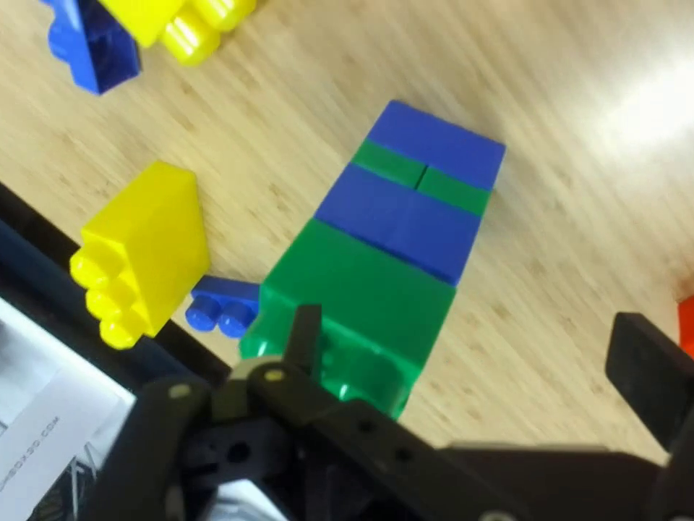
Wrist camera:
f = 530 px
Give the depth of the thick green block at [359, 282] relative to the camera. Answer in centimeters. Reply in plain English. The estimated depth of the thick green block at [359, 282] from the camera is 20.5 centimeters.
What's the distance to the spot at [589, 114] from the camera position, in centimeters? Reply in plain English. Measured from the camera, the spot at [589, 114] is 24.0 centimeters away.
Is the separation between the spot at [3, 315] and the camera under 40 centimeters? no
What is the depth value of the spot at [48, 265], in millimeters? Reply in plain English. The depth of the spot at [48, 265] is 609 millimeters.
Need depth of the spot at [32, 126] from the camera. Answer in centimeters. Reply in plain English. The camera sees the spot at [32, 126] at a depth of 41.3 centimeters.
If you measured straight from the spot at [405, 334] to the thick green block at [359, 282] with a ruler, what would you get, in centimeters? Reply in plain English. The distance from the spot at [405, 334] to the thick green block at [359, 282] is 2.7 centimeters.
